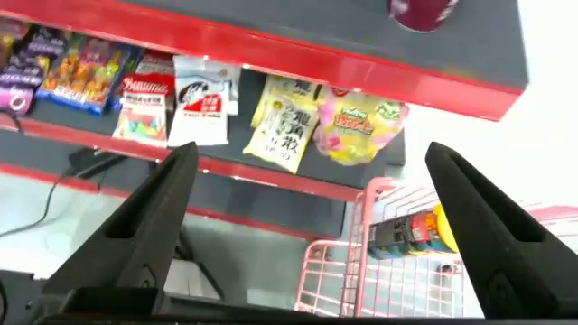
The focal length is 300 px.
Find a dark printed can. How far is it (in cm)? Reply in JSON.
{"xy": [416, 234], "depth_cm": 39.4}
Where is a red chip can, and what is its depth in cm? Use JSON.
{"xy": [420, 14], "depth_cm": 29.1}
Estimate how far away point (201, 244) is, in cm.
111.2
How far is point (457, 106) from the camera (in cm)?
31.6
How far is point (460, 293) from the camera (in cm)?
102.9
